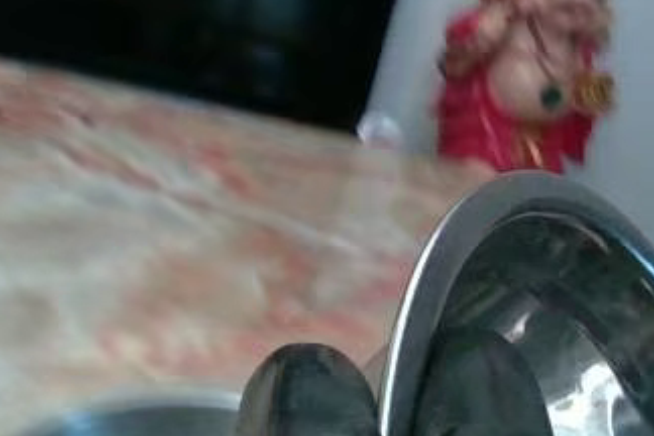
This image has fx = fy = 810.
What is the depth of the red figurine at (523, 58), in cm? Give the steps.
Actual span ≈ 26.5 cm
Edge pixels: (440, 56), (593, 61)
Span in pixels = √((593 - 440)² + (61 - 56)²) = 153 px
Depth = focal length × actual span / span in pixels = 810 × 26.5 / 153 = 140.3 cm
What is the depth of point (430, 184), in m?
0.854
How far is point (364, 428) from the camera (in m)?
0.079
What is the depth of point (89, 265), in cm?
47.4
